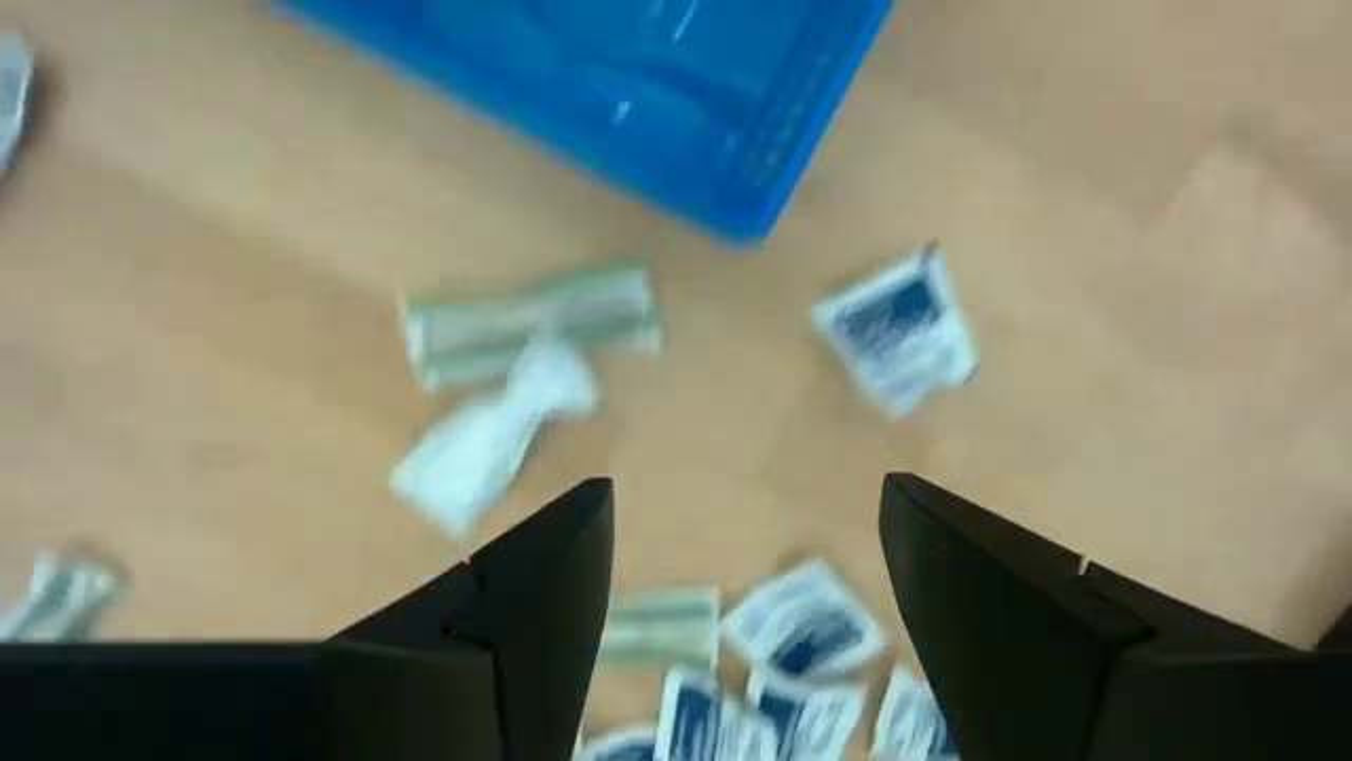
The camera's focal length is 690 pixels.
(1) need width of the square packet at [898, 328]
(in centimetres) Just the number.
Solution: 4.4
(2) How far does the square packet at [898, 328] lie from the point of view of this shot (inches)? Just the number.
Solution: 9.5
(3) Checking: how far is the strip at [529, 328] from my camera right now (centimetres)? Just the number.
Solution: 24.3
